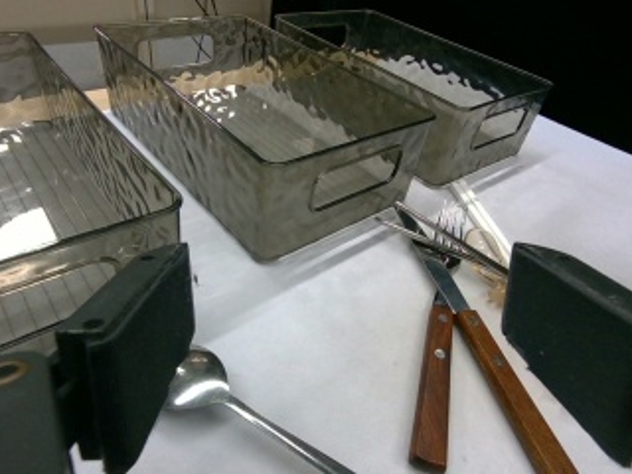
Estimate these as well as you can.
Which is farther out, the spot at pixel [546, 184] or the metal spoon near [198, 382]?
The spot at pixel [546, 184] is deeper.
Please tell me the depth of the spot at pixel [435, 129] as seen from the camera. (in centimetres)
The spot at pixel [435, 129] sits about 35.6 centimetres away.
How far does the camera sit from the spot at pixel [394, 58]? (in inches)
It's about 21.6 inches away.
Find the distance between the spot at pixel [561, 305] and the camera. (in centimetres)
Somewhere near 7.9 centimetres.
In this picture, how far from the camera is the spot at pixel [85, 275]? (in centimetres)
Roughly 24.8 centimetres from the viewpoint.
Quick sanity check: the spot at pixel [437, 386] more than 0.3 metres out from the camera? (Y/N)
N
